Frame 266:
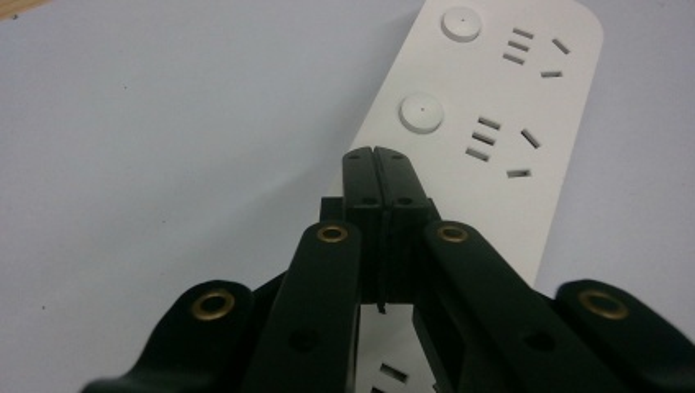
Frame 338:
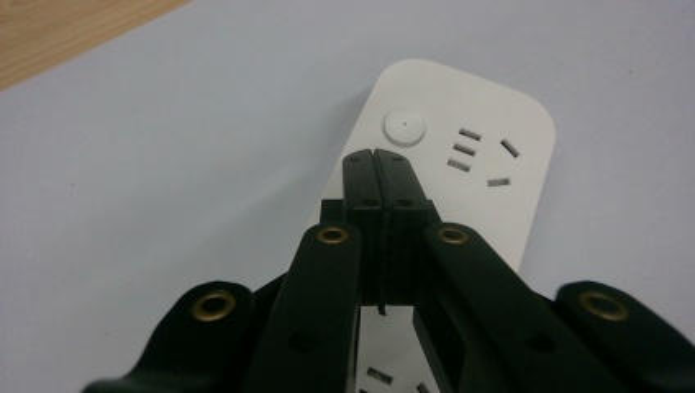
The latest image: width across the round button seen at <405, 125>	1.4 centimetres.
